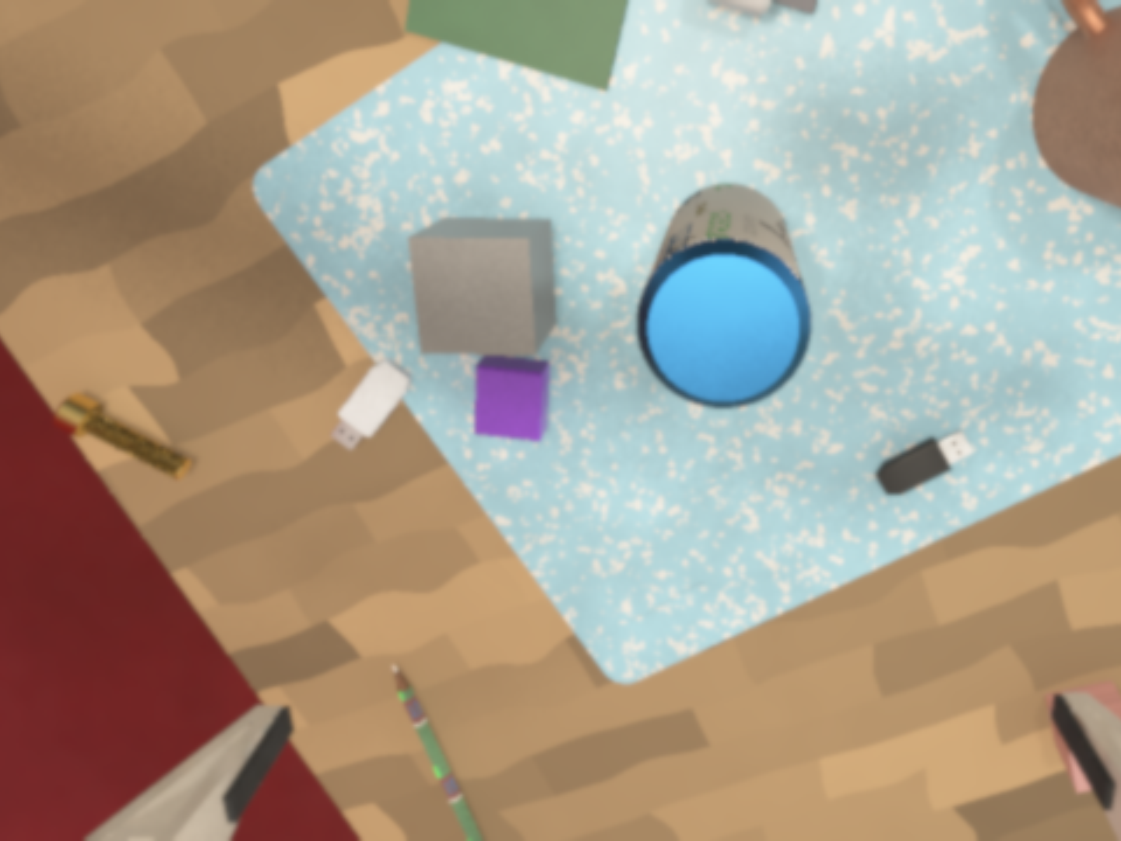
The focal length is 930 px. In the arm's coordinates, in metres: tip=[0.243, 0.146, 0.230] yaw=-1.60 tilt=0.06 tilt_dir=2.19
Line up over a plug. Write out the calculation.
Plug: at (921, 463)
Going straight down, the gripper lands at: (705, 363)
Offset right in the image ≈ 0.094 m
Offset up in the image ≈ -0.089 m
Image right, in the arm's axes = (cos(yaw), sin(yaw)) = (cos(-1.60), sin(-1.60)) = (-0.029, -1.000)
Image up, in the arm's axes = (-sin(yaw), cos(yaw)) = (1.000, -0.029)
Move = offset right * image right + offset up * image up = 0.094 * (-0.029, -1.000) + (-0.089) * (1.000, -0.029) = (-0.092, -0.091) m
Target = tip + move = (0.243, 0.146) + (-0.092, -0.091) = (0.151, 0.055) m
Distance to move = sqrt((-0.092)^2 + (-0.091)^2) = 0.129 m
Already lined up (within 0.02 m)? 0.129 >= 0.02, so no
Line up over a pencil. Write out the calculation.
Pencil: at (435, 755)
Going straight down, the gripper lands at: (705, 363)
Offset right in the image ≈ -0.154 m
Offset up in the image ≈ -0.266 m
Image right, in the arm's axes = (cos(yaw), sin(yaw)) = (cos(-1.60), sin(-1.60)) = (-0.029, -1.000)
Image up, in the arm's axes = (-sin(yaw), cos(yaw)) = (1.000, -0.029)
Move = offset right * image right + offset up * image up = -0.154 * (-0.029, -1.000) + (-0.266) * (1.000, -0.029) = (-0.262, 0.162) m
Target = tip + move = (0.243, 0.146) + (-0.262, 0.162) = (-0.019, 0.308) m
Distance to move = sqrt((-0.262)^2 + 0.162^2) = 0.308 m
Already lined up (within 0.02 m)? 0.308 >= 0.02, so no
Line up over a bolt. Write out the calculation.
Bolt: at (117, 435)
Going straight down, the gripper lands at: (705, 363)
Offset right in the image ≈ -0.281 m
Offset up in the image ≈ -0.075 m
Image right, in the arm's axes = (cos(yaw), sin(yaw)) = (cos(-1.60), sin(-1.60)) = (-0.029, -1.000)
Image up, in the arm's axes = (-sin(yaw), cos(yaw)) = (1.000, -0.029)
Move = offset right * image right + offset up * image up = -0.281 * (-0.029, -1.000) + (-0.075) * (1.000, -0.029) = (-0.067, 0.283) m
Target = tip + move = (0.243, 0.146) + (-0.067, 0.283) = (0.176, 0.429) m
Distance to move = sqrt((-0.067)^2 + 0.283^2) = 0.291 m
Already lined up (within 0.02 m)? 0.291 >= 0.02, so no
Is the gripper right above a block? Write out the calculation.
Block: at (484, 286)
Going straight down, the gripper lands at: (705, 363)
Offset right in the image ≈ -0.090 m
Offset up in the image ≈ 0.003 m
Image right, in the arm's axes = (cos(yaw), sin(yaw)) = (cos(-1.60), sin(-1.60)) = (-0.029, -1.000)
Image up, in the arm's axes = (-sin(yaw), cos(yaw)) = (1.000, -0.029)
Move = offset right * image right + offset up * image up = -0.090 * (-0.029, -1.000) + 0.003 * (1.000, -0.029) = (0.006, 0.090) m
Target = tip + move = (0.243, 0.146) + (0.006, 0.090) = (0.249, 0.236) m
Distance to move = sqrt(0.006^2 + 0.090^2) = 0.090 m
Lined up (within 0.02 m)? 0.090 >= 0.02, so no
